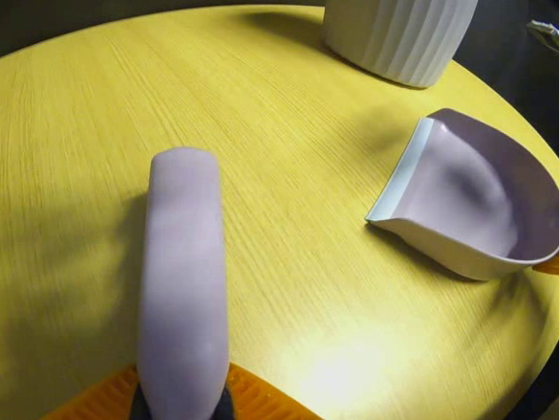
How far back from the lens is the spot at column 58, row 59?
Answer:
9.7 inches or so.
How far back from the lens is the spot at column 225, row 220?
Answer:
7.2 inches or so.
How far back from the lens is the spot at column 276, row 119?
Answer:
9.6 inches or so.
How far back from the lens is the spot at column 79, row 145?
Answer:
7.2 inches or so.
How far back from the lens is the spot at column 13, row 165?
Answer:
6.3 inches or so.
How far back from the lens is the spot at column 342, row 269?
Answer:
7.2 inches or so.
